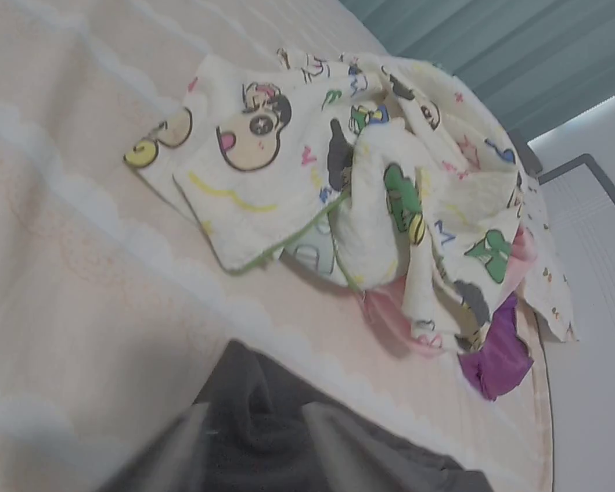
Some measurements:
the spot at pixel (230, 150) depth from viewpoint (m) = 0.125
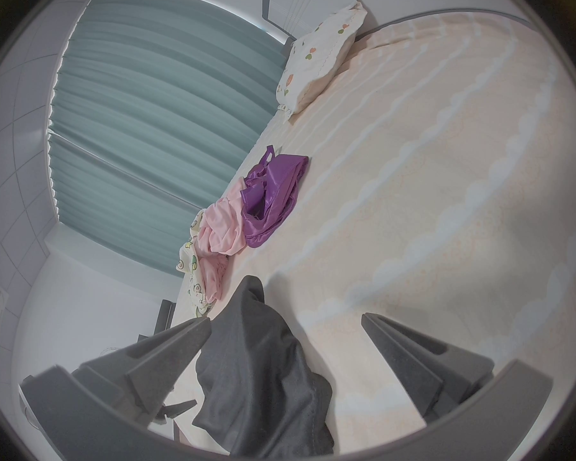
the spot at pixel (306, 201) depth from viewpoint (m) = 0.232
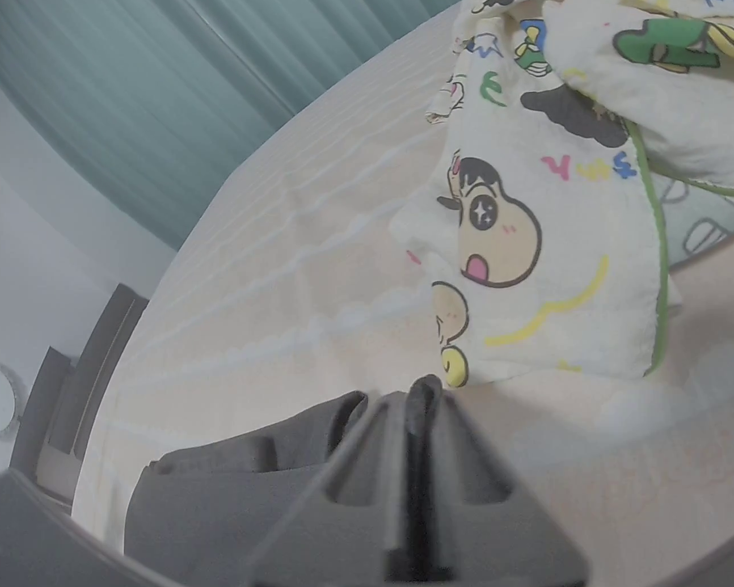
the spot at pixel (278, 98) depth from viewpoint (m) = 1.225
